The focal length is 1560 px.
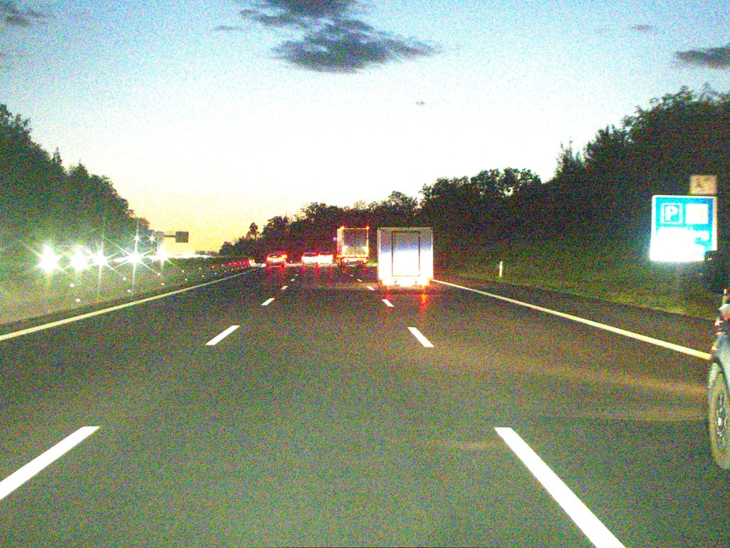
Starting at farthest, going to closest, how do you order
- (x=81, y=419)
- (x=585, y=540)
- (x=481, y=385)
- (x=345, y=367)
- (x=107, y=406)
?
(x=345, y=367)
(x=481, y=385)
(x=107, y=406)
(x=81, y=419)
(x=585, y=540)

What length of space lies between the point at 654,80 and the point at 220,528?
1636 inches

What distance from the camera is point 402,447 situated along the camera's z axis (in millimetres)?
12199

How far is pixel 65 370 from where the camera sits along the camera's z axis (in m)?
19.2

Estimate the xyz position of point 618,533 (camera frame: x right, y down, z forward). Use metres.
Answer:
(1.39, 1.41, 8.58)

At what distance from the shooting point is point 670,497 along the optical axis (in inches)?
384

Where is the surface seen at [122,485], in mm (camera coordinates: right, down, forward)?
(-1560, 1353, 10078)

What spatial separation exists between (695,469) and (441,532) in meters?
3.18

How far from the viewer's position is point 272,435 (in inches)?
507

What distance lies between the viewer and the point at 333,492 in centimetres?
982

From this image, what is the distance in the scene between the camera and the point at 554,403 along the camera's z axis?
51.2ft

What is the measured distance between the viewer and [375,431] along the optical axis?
43.2ft

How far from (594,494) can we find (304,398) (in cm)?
639

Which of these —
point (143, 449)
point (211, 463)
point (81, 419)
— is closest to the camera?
point (211, 463)

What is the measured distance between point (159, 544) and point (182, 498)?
149cm

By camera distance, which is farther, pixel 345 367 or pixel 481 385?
pixel 345 367

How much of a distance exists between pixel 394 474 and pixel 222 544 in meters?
2.66

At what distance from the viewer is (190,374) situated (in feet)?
61.3

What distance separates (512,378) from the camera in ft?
61.6

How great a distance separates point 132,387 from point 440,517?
8.55 meters

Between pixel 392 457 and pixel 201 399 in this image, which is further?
pixel 201 399

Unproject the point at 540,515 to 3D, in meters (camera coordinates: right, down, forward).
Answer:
(1.02, 1.39, 9.08)

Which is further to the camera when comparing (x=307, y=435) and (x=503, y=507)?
(x=307, y=435)
